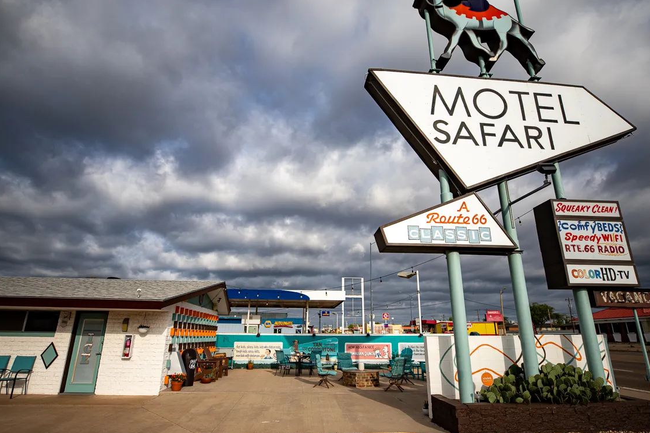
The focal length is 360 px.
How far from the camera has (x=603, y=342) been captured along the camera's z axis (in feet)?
28.3

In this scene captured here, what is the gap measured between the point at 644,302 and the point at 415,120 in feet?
21.6

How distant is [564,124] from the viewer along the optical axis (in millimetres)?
8868

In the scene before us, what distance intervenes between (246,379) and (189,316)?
3.36 m

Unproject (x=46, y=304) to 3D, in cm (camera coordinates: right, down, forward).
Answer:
(-832, 260, 1092)

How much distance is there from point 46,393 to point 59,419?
421 centimetres

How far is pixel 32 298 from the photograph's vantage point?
10781 millimetres

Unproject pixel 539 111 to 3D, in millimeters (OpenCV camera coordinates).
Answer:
(5470, -2680, 8877)

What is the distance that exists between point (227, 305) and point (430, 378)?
14642 millimetres

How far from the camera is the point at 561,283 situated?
7944 millimetres

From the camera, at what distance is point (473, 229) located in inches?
303

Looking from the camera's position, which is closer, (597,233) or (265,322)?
(597,233)

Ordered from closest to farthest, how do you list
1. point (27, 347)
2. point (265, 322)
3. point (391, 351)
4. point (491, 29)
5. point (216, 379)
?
1. point (491, 29)
2. point (27, 347)
3. point (216, 379)
4. point (391, 351)
5. point (265, 322)

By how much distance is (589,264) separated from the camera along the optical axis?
7.96 m

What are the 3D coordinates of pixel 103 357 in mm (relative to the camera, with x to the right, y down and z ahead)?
(-6826, 4324, 11349)

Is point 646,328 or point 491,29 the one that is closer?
point 491,29

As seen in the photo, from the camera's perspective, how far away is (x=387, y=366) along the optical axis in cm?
1850

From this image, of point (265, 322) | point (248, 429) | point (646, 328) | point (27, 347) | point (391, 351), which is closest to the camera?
point (248, 429)

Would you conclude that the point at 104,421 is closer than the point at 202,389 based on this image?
Yes

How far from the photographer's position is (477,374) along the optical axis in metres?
8.10

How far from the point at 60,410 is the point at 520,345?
430 inches

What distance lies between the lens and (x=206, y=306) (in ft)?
56.3

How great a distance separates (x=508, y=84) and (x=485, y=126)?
5.08 ft
